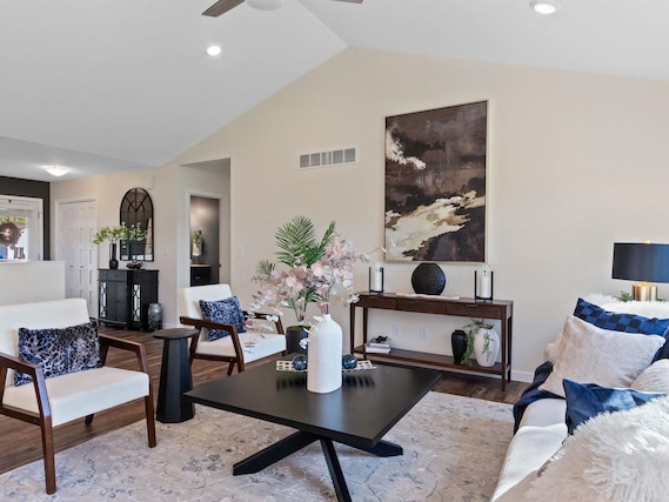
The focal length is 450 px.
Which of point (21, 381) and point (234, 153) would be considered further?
point (234, 153)

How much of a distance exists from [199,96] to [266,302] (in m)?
3.58

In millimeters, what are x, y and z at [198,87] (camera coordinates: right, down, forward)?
(-1505, -1800, 4862)

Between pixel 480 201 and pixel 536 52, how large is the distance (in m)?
1.31

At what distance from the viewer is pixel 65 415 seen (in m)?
2.23

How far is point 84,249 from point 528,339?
6925mm

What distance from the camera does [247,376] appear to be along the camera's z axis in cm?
254

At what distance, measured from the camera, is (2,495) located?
6.87ft

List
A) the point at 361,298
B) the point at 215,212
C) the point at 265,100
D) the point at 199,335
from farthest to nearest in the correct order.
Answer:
the point at 215,212 > the point at 265,100 > the point at 361,298 > the point at 199,335

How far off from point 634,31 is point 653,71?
0.73 metres

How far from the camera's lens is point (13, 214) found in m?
7.42

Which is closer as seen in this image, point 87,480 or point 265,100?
point 87,480

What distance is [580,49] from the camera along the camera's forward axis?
3366 mm

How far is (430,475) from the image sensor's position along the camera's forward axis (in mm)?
2369

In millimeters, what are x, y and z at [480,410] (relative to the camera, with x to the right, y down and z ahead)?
(1085, 1192, 3350)

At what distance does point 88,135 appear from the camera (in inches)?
201

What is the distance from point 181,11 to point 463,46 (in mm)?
2450

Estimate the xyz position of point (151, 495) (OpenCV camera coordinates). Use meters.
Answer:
(-0.89, 1.18, 2.13)

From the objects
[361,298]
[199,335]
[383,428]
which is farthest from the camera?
[361,298]

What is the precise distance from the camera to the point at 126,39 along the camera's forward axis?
381 centimetres

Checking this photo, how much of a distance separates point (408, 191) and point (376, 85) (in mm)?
1216

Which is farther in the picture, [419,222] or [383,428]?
[419,222]

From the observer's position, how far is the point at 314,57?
496cm
